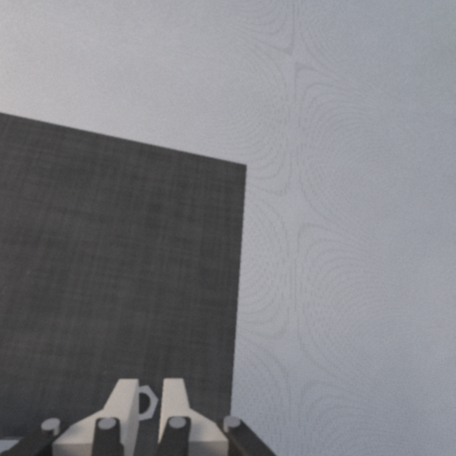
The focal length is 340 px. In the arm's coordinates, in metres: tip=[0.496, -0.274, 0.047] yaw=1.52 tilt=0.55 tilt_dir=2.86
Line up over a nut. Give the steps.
Nut: at (153, 403)
Going straight down, the gripper lands at: (140, 391)
Error right in the picture ≈ 0.008 m
Error up in the picture ≈ -0.008 m
Picture right, in the arm's axes = (cos(yaw), sin(yaw)) = (cos(1.52), sin(1.52)) = (0.051, 0.999)
Picture up, in the arm's axes = (-sin(yaw), cos(yaw)) = (-0.999, 0.051)
Move = error right × picture right + error up × picture up = 0.008 × (0.051, 0.999) + (-0.008) × (-0.999, 0.051) = (0.008, 0.008) m
Goal = tip + move = (0.496, -0.274) + (0.008, 0.008) = (0.504, -0.266) m
Distance to move = √(0.008² + 0.008²) = 0.011 m
Lined up before the move (within 0.02 m)? 0.011 < 0.02, so yes
